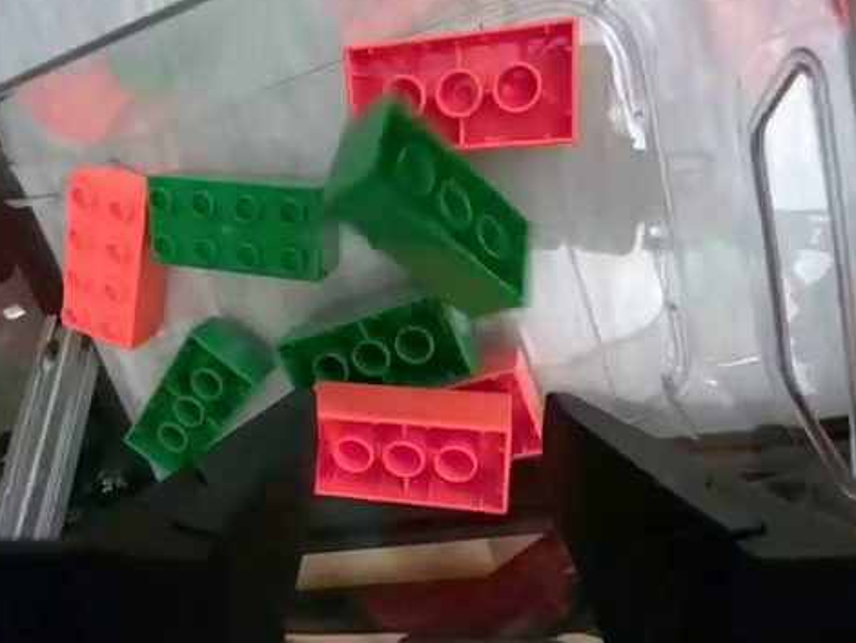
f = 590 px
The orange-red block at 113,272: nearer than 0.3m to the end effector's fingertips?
yes
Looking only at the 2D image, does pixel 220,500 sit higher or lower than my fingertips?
lower
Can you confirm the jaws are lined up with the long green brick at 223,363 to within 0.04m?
no
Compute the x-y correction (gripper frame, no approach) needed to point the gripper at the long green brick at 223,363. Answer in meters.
0.071m left and 0.040m down
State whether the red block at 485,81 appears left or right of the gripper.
right
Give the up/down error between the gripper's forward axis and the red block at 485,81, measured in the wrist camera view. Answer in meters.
0.059m up
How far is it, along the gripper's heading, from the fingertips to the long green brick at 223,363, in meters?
about 0.108m
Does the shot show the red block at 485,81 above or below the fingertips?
above
